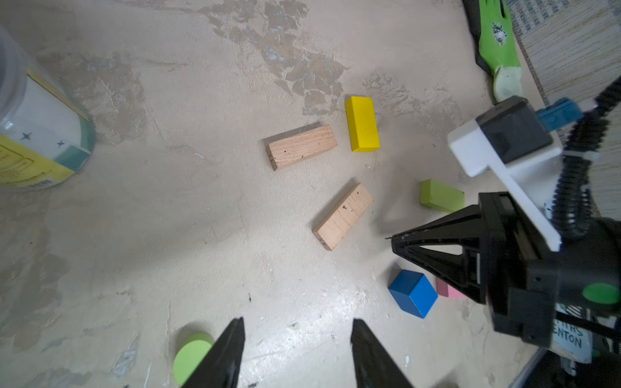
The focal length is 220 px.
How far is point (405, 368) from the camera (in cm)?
23.6
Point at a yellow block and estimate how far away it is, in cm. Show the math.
Pixel: (359, 105)
Opposite edges: (358, 96), (366, 151)
Size in the image = √((366 - 358)² + (151 - 96)²) = 56 px
Real size ≈ 6.5 cm
Distance = focal length × real size / size in the image = 220 × 6.5 / 56 = 25.5 cm
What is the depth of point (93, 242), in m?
0.169
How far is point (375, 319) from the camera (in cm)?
23.5
